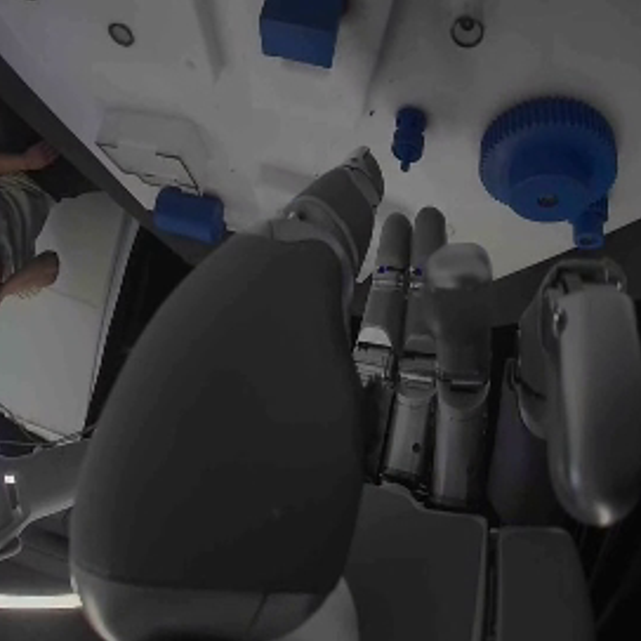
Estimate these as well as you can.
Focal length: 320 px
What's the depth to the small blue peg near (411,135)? ~116 millimetres
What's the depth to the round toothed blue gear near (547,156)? ~93 millimetres
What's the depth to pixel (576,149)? ~87 millimetres
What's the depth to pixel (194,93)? ~138 millimetres
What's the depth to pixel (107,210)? ~1554 millimetres
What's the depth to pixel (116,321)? ~1661 millimetres
